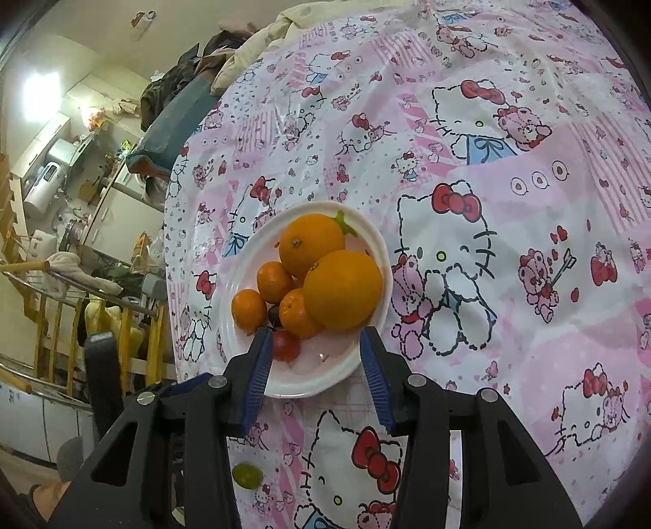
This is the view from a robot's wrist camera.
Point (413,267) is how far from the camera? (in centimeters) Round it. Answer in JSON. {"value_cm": 18}
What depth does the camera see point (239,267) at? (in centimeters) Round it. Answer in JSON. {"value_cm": 30}
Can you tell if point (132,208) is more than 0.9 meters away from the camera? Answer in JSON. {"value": true}
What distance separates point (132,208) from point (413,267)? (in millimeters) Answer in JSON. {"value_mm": 2755}
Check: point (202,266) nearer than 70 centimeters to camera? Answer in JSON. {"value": true}
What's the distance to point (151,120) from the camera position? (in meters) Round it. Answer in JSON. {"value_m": 0.66}
